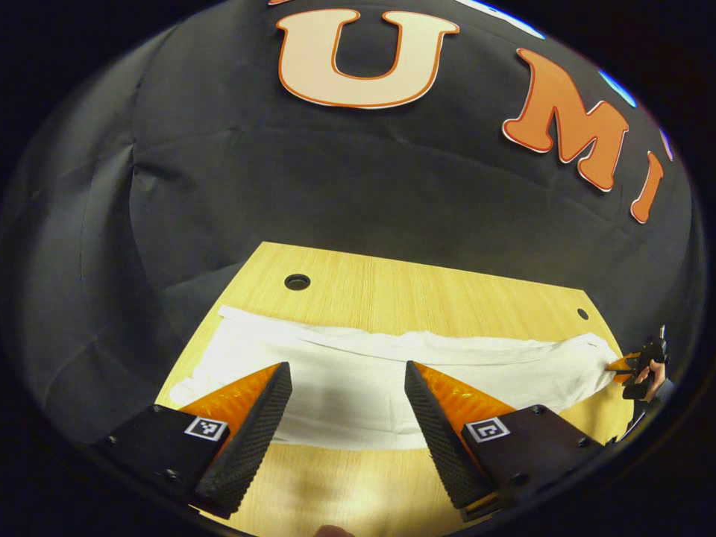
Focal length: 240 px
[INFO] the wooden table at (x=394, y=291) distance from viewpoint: 52.3 cm
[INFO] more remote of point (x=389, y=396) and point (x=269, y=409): Point (x=389, y=396)
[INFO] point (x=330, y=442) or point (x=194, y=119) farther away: Point (x=194, y=119)
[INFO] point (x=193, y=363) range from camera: 29.5 cm
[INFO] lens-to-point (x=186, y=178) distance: 39.7 cm
